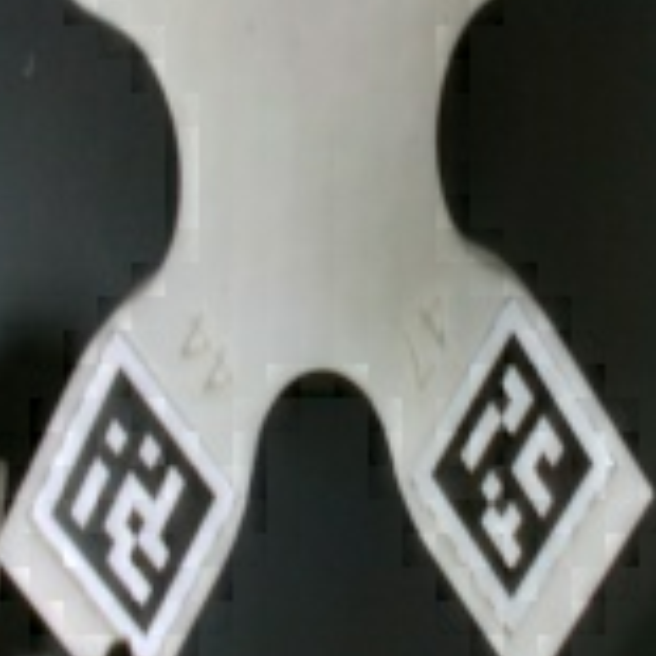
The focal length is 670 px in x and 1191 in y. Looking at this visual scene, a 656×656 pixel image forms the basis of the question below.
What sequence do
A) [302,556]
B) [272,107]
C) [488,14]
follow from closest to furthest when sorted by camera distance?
[272,107] < [488,14] < [302,556]

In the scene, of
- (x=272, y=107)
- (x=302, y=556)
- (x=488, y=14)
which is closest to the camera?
(x=272, y=107)

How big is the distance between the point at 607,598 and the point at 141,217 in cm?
12.0

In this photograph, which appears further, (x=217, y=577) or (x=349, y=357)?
(x=217, y=577)

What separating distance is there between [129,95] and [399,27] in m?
0.070

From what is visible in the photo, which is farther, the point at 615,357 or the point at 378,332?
the point at 615,357

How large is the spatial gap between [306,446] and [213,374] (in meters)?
0.048

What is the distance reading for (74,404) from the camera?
0.114 metres

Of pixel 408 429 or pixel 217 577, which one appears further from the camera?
pixel 217 577

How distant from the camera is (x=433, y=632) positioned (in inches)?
6.38

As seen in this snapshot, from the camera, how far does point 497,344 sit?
10.9 centimetres

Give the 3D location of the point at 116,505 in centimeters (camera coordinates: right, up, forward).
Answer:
(-3.6, -1.7, 11.6)

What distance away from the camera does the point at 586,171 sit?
145 mm

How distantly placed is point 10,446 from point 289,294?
0.285 ft

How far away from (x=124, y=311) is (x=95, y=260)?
0.046 meters

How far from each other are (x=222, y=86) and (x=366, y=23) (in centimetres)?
2.3

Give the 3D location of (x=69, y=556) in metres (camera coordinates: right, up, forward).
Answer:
(-0.044, -0.022, 0.118)

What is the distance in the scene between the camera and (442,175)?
0.479 ft

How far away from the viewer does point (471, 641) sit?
162 millimetres

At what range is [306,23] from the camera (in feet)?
0.339

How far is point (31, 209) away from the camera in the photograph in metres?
0.152

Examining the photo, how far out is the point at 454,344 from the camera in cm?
10.9

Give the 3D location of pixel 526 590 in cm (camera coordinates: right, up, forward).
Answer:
(3.5, -2.6, 11.5)
